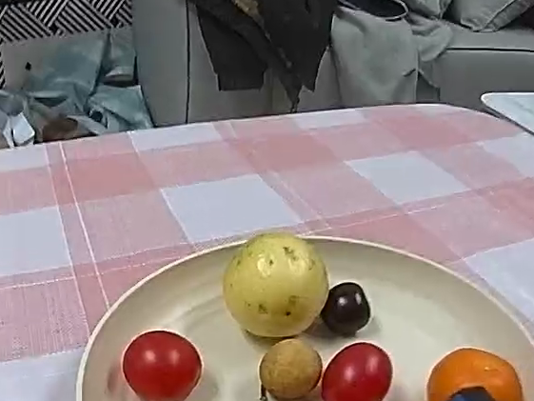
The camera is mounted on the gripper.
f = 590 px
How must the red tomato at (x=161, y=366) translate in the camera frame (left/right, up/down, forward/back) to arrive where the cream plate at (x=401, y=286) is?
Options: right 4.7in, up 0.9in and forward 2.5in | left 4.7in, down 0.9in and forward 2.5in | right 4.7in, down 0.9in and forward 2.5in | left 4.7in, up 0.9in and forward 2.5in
right 4.7in, up 0.9in and forward 2.5in
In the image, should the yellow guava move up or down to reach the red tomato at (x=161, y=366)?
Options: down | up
down
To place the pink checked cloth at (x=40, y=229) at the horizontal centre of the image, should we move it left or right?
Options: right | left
right
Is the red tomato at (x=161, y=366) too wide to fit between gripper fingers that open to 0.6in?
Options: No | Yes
Yes
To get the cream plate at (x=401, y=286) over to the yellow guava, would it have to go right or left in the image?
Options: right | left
left
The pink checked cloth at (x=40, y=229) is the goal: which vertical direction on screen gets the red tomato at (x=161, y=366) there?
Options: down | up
up
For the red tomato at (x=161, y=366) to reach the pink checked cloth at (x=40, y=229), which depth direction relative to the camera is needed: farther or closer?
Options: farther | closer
farther
